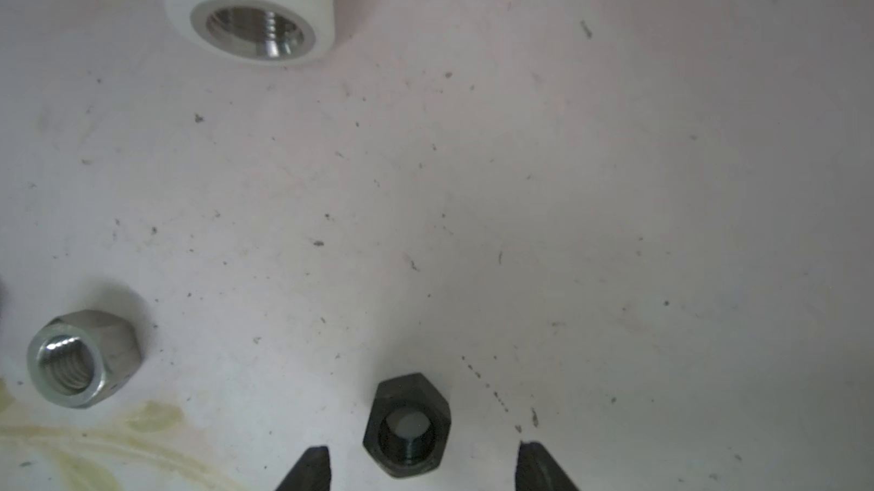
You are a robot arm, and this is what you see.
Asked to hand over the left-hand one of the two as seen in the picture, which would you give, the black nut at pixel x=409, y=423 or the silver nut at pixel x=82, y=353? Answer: the silver nut
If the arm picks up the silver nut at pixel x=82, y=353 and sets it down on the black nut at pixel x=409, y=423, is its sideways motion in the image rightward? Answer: yes
